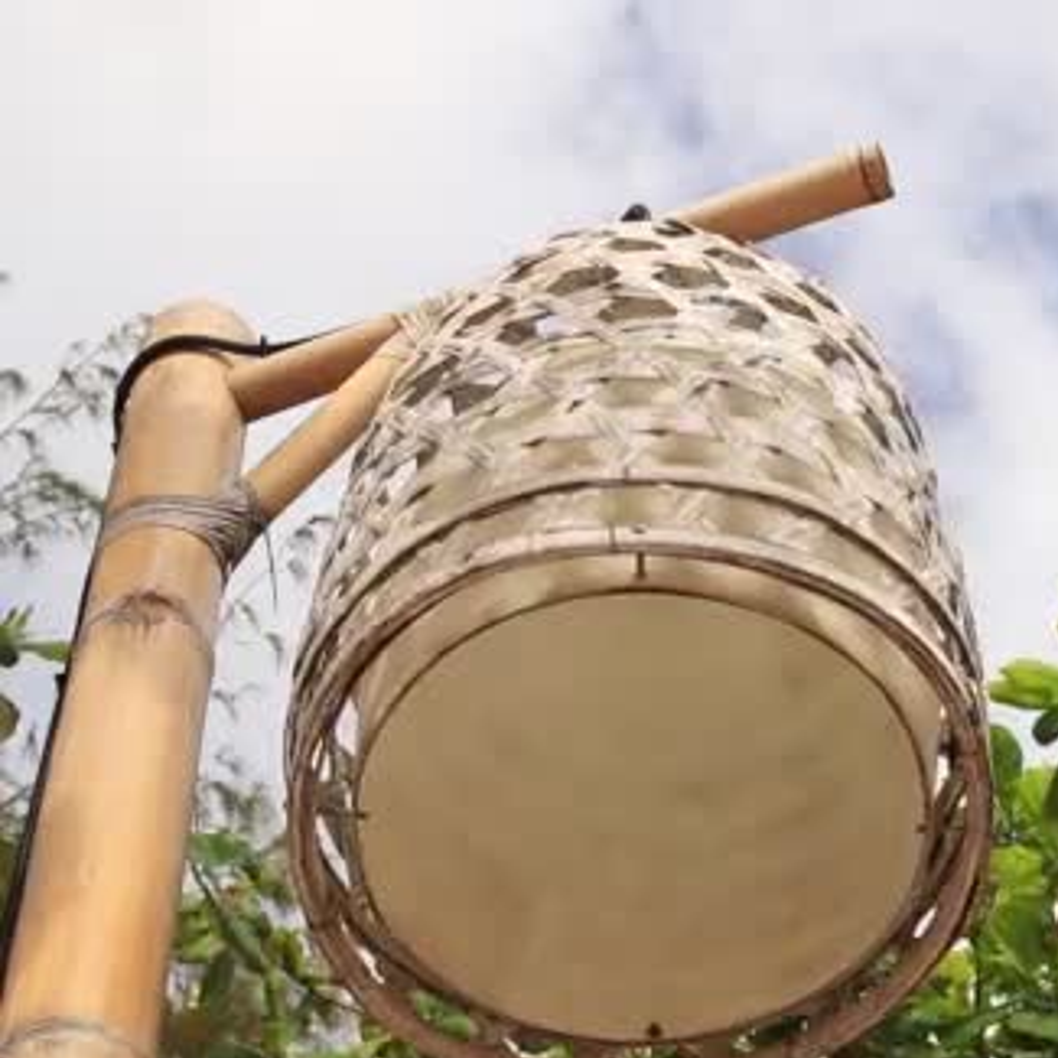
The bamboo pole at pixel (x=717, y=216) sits 2.21 metres from the camera.
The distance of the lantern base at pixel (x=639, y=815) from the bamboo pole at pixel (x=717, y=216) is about 0.41 metres.
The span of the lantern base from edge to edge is 0.27 metres.
